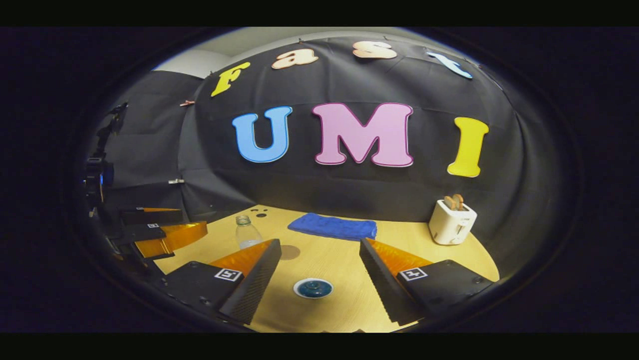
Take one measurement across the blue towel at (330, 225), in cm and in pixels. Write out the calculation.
Real size ≈ 38.5 cm
Edges: (293, 221), (376, 232)
Size in the image = sqrt((376 - 293)^2 + (232 - 221)^2) = 84 px
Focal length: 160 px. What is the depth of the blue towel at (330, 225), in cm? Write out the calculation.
Depth = focal length * real size / size in the image = 160 * 38.5 / 84 = 73.3 cm
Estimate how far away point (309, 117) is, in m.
0.659
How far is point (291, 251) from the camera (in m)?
0.568
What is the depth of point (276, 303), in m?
0.318
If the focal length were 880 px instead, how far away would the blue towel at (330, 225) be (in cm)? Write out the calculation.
Depth = focal length * real size / size in the image = 880 * 38.5 / 84 = 403.3 cm
